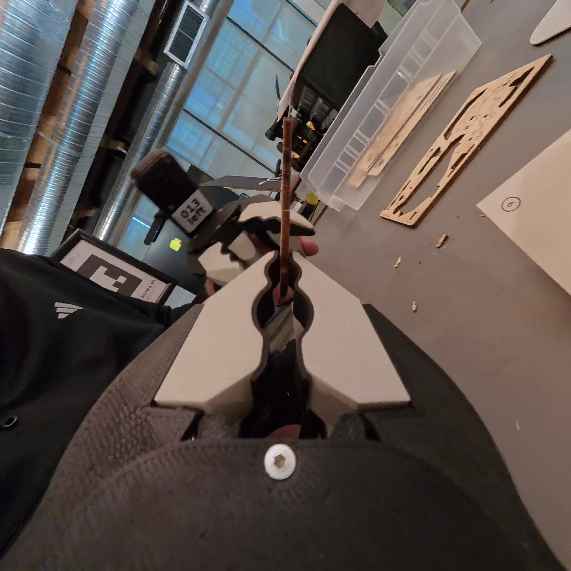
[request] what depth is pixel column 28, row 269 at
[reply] 11.0 inches
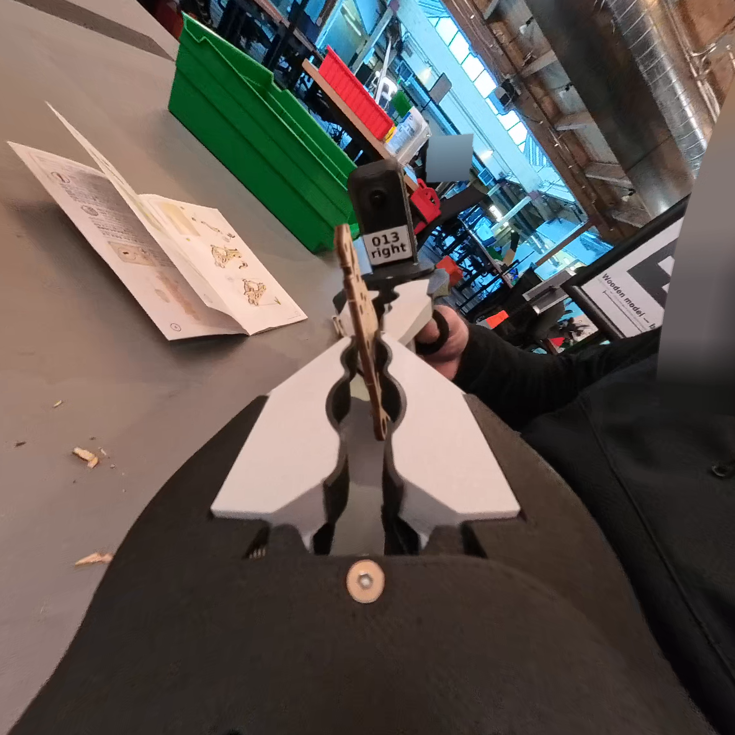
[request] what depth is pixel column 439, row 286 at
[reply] 8.2 inches
